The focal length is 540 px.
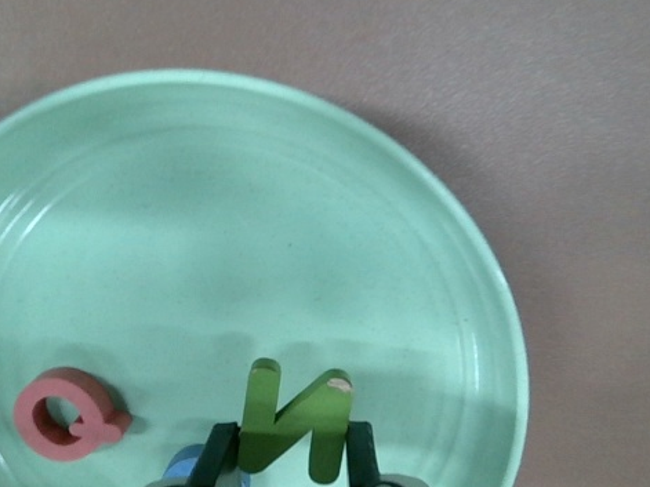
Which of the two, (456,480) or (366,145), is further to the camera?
(456,480)

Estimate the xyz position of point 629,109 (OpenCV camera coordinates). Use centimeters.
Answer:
(9.2, -4.1, 16.1)

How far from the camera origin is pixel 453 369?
0.171 m

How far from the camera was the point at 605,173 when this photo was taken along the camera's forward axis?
6.52 inches

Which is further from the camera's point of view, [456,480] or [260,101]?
[456,480]

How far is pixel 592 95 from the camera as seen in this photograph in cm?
16.1

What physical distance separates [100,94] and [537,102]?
12.6 centimetres

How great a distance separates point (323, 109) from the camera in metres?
0.142

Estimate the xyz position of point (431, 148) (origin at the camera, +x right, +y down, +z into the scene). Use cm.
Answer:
(3.3, -3.0, 16.7)

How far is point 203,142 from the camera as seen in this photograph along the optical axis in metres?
0.162

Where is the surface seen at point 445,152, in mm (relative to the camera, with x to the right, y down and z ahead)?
(37, -28, 167)

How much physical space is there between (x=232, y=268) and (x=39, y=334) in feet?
0.234

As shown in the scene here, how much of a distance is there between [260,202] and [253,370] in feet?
0.171

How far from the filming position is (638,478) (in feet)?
0.609

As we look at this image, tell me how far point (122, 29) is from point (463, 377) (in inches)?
5.98

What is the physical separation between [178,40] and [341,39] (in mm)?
50

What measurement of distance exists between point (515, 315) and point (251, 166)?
89 millimetres

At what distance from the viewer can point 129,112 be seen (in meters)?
0.152

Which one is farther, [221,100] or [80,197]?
[80,197]

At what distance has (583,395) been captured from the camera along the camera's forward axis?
180 mm

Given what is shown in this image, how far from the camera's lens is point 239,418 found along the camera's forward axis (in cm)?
18.4
